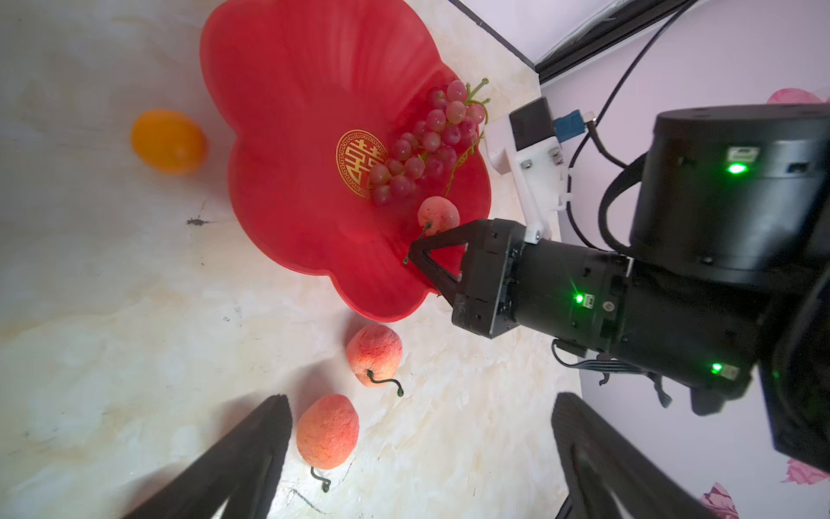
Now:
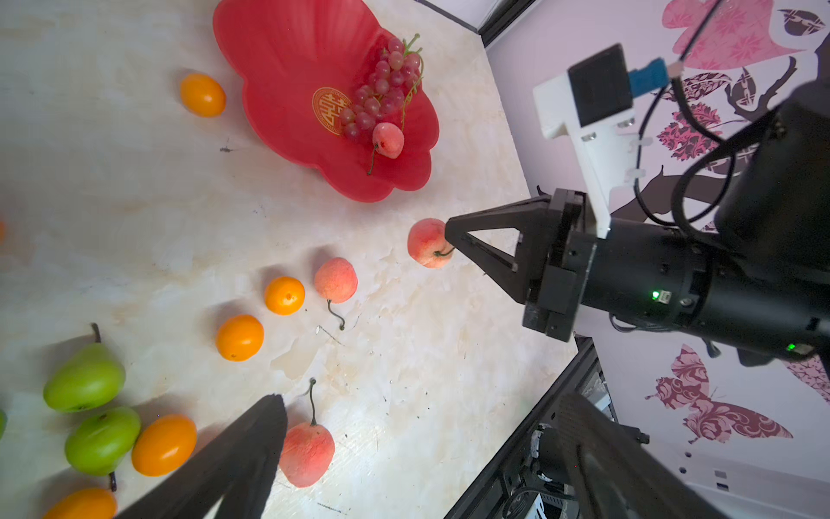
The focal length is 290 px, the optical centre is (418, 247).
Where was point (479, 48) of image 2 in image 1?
[534, 87]
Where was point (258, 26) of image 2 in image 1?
[277, 44]
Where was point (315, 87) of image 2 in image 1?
[344, 129]
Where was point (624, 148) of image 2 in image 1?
moved
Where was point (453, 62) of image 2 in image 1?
[508, 105]
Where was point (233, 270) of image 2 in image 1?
[173, 421]
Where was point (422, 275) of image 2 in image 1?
[439, 387]
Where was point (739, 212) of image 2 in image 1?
moved
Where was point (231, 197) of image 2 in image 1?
[191, 299]
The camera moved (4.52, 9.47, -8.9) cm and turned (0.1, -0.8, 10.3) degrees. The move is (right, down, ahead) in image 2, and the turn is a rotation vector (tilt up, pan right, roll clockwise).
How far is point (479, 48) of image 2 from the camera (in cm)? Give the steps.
Same point in image 1: (534, 87)
Lens distortion: small, but non-square pixels can throw off triangulation
Estimated depth ≈ 65.2 cm
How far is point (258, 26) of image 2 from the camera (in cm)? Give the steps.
Same point in image 1: (277, 44)
Lens distortion: small, but non-square pixels can throw off triangulation
Estimated depth ≈ 27.8 cm
